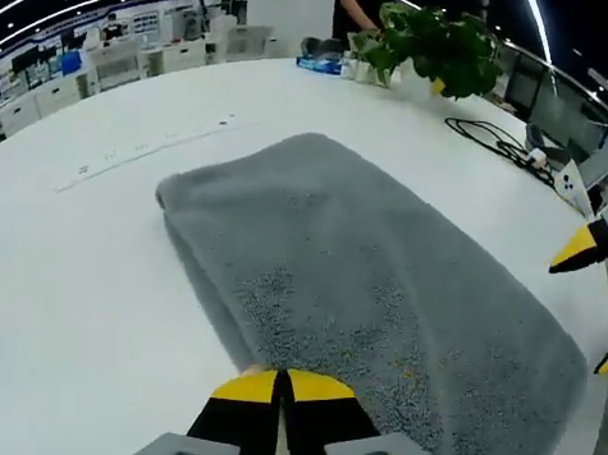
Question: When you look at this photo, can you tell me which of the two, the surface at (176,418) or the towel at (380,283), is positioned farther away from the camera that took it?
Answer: towel at (380,283)

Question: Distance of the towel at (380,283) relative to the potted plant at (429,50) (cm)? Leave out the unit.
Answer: 59.3

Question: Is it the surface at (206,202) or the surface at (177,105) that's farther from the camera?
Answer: surface at (177,105)

